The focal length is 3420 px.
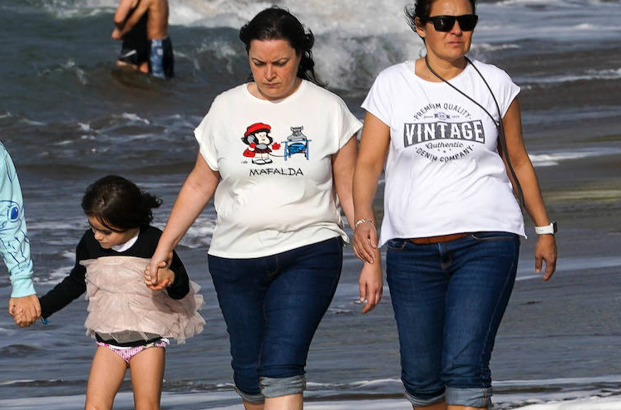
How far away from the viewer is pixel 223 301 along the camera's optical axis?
34.6 ft

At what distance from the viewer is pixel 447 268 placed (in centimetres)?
977

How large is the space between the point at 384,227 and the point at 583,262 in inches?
306

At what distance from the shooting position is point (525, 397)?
12482 mm

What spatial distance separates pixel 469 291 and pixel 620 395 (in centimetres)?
266

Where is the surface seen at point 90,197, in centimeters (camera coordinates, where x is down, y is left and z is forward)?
(-2, 69, 1065)

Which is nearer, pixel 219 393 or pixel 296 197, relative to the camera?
pixel 296 197

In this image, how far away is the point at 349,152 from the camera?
1037cm

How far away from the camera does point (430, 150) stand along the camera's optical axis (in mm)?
9783

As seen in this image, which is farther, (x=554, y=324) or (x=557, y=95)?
(x=557, y=95)

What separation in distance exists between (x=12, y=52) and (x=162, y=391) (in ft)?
107

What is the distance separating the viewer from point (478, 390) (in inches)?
376

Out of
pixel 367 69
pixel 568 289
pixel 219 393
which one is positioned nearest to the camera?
pixel 219 393

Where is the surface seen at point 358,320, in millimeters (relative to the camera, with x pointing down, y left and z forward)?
(549, -228, 16218)

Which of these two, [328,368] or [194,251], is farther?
[194,251]

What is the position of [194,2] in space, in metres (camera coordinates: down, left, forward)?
(-3.74, 2.15, 63.13)

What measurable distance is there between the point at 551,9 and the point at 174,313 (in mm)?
49936

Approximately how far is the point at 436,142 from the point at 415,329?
55 cm

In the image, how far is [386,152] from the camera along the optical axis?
998cm

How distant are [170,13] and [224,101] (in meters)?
49.8

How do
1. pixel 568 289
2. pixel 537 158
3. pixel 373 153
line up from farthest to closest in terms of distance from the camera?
1. pixel 537 158
2. pixel 568 289
3. pixel 373 153

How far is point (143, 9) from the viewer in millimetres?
37294

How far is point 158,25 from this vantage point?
37.9m
